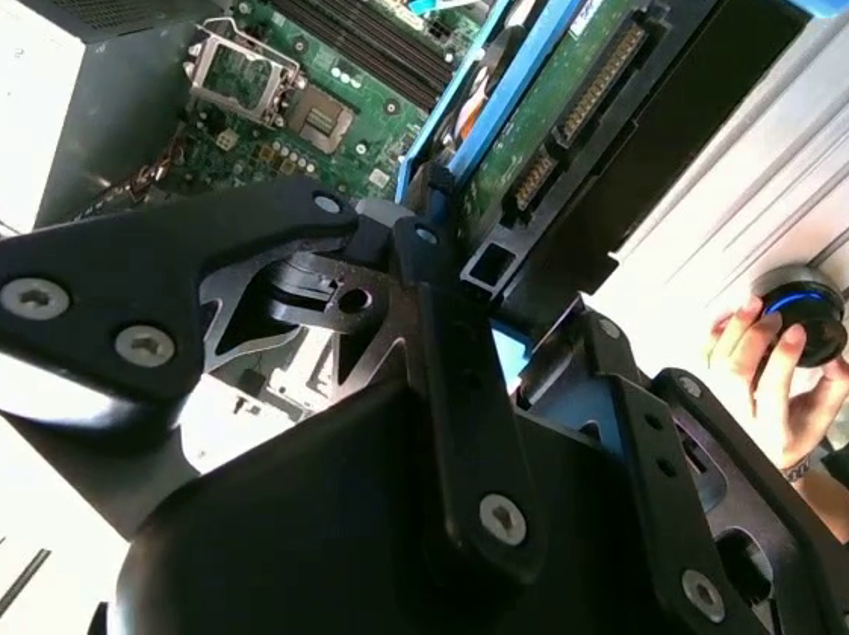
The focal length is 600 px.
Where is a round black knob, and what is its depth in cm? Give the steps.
Pixel: (801, 294)
Edges: (778, 269), (837, 355)
Size in pixels = √((837 − 778)² + (355 − 269)²) = 104 px
Real size ≈ 7.4 cm
Distance from the camera = focal length × real size ÷ size in pixels = 600 × 7.4 ÷ 104 = 42.7 cm
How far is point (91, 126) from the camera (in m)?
0.337
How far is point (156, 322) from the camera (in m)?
0.072
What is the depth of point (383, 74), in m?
0.406
